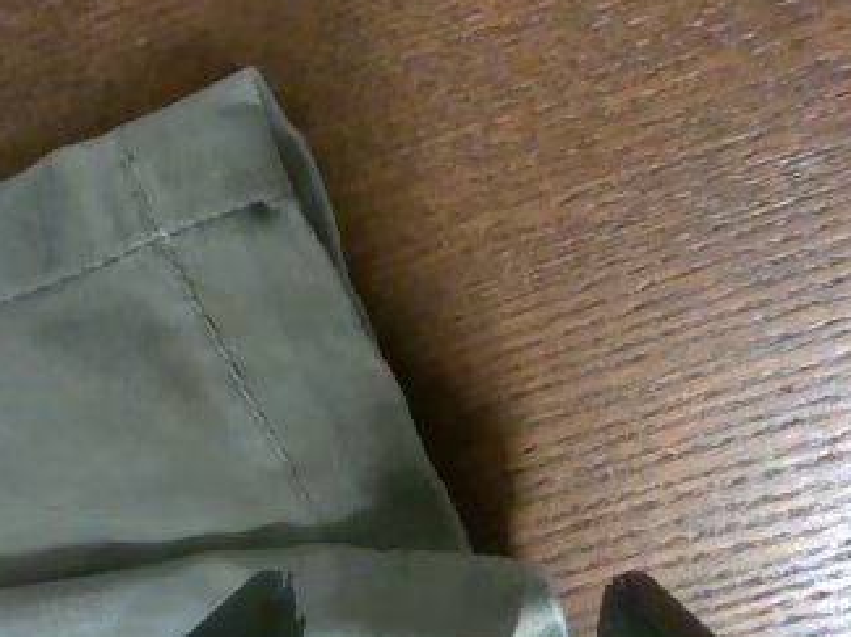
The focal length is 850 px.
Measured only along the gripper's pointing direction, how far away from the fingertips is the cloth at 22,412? 0.9 inches.
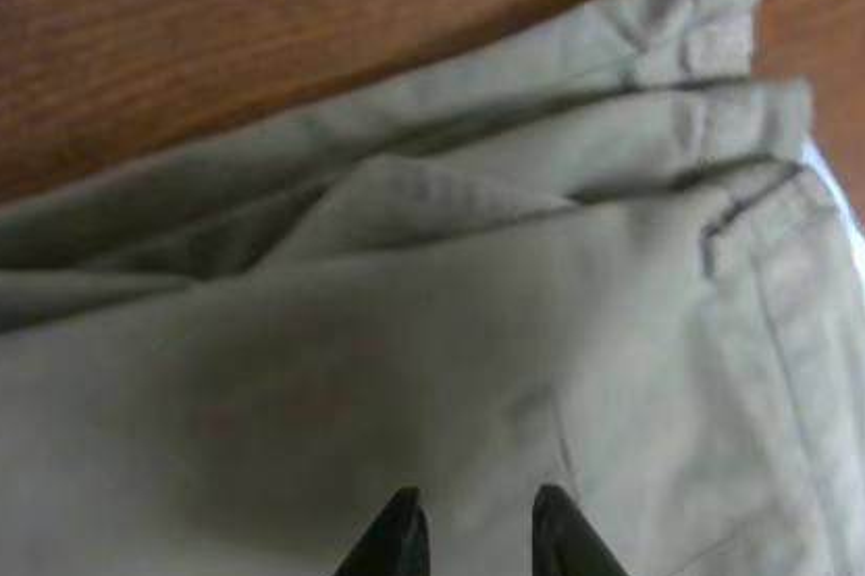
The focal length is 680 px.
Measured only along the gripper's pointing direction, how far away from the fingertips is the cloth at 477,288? 2.4 inches.
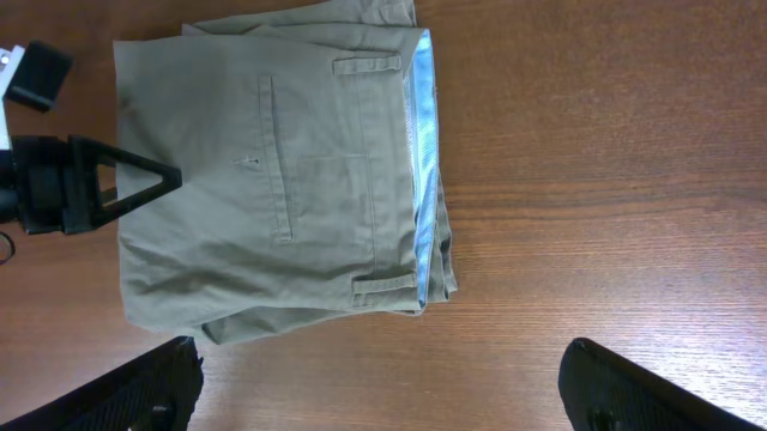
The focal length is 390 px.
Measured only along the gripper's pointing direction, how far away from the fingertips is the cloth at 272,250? 8.6 inches.
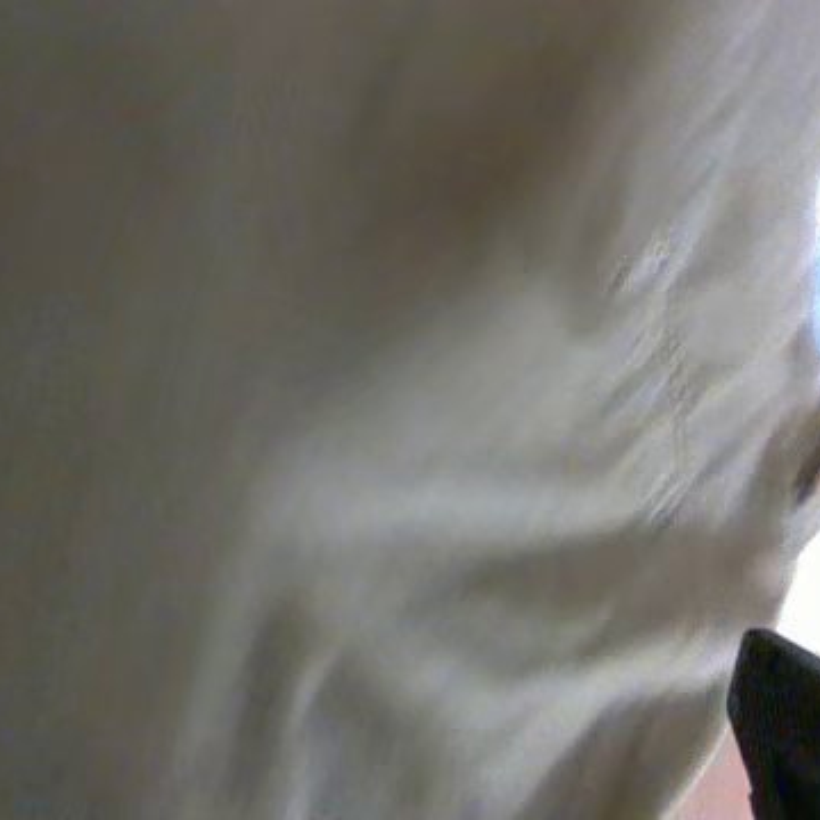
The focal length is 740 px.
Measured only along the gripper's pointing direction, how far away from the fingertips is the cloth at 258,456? 1.6 inches.
